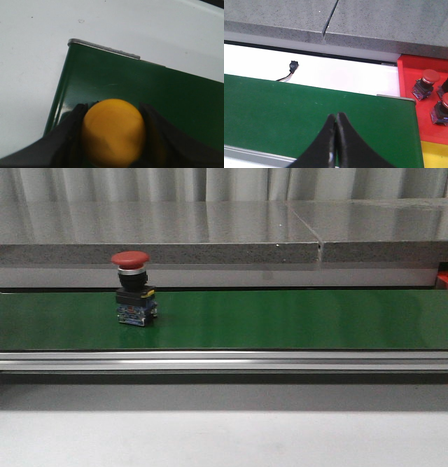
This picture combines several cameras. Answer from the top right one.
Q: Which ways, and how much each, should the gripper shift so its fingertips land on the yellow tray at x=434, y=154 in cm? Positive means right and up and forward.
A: [19.1, -18.6, 17.3]
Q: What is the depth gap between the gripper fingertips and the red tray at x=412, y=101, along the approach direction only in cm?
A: 21.3
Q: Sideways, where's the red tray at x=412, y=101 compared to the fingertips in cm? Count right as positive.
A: 15.1
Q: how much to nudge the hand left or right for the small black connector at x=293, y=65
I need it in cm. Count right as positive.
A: -12.4
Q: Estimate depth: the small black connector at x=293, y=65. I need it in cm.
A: 49.4
